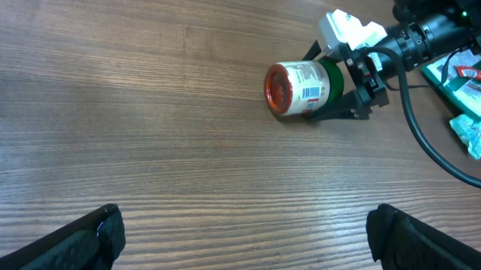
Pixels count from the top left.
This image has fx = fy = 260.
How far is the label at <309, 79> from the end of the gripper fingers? 239 millimeters away.
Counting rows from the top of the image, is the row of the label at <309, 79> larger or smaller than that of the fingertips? The row number is smaller for the label at <309, 79>.
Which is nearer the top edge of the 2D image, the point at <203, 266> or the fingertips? The fingertips are closer to the top edge than the point at <203, 266>.
